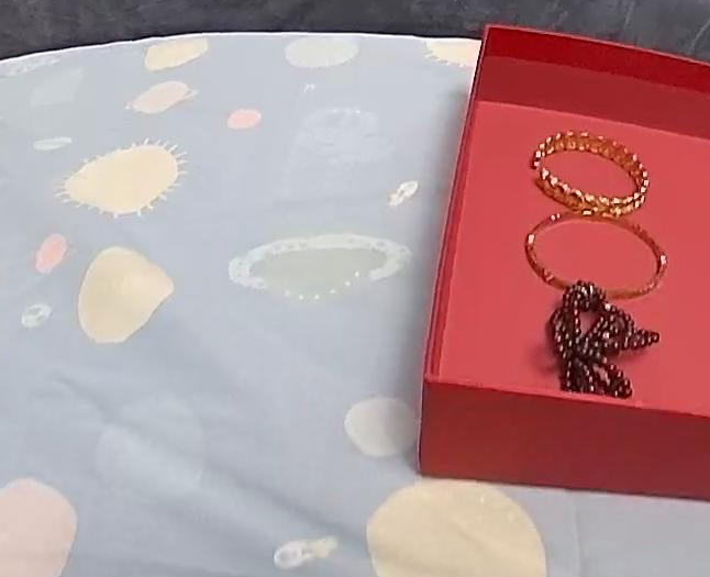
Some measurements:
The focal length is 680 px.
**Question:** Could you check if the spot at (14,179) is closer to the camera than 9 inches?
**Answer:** No

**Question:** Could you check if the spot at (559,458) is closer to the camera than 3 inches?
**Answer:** No

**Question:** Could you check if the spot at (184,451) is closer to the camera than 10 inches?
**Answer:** Yes

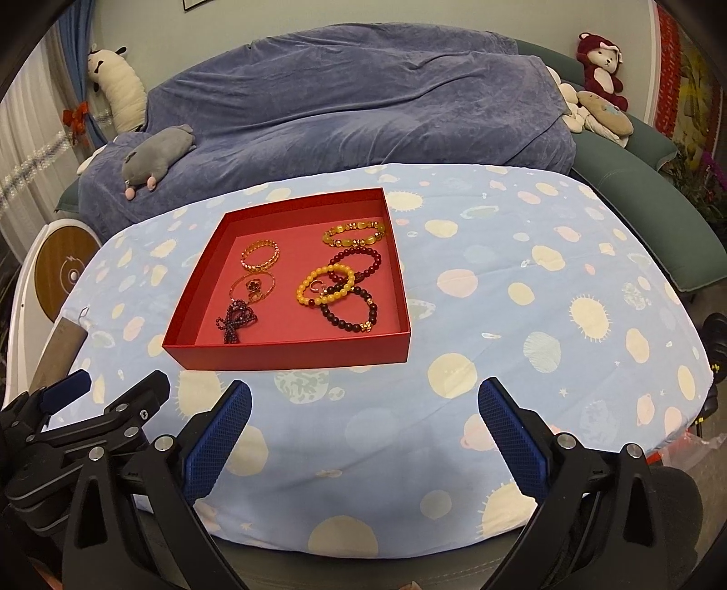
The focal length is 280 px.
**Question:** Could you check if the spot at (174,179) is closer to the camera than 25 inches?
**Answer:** No

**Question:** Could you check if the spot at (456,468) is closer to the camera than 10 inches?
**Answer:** Yes

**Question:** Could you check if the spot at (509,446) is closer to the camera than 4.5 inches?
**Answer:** Yes

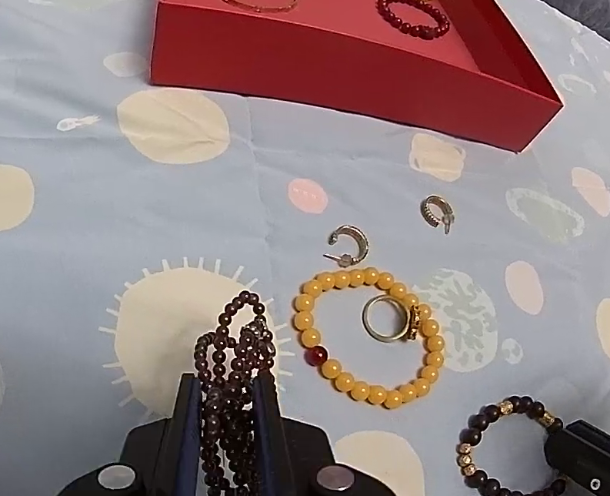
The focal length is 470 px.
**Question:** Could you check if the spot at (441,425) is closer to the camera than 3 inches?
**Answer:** No

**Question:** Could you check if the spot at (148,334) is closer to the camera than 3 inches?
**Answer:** No

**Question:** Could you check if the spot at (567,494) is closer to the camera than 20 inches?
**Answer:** Yes

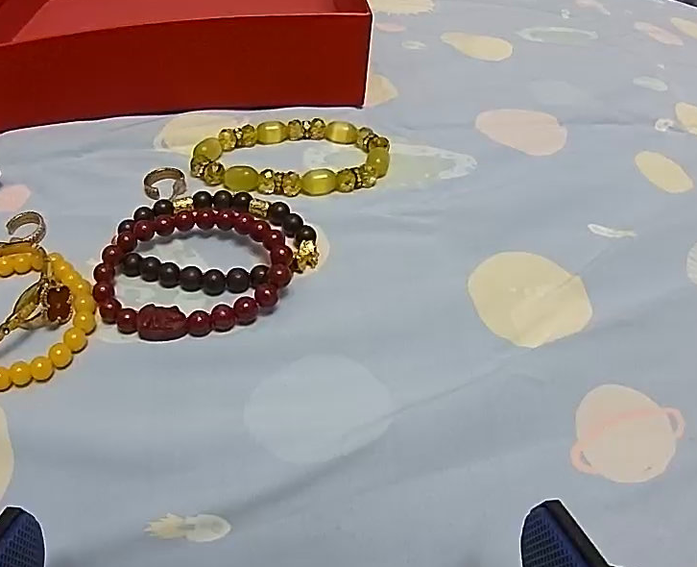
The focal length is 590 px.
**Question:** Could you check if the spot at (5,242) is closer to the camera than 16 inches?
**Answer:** Yes

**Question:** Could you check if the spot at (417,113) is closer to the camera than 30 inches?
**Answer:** Yes

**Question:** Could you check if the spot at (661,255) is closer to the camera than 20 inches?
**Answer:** Yes

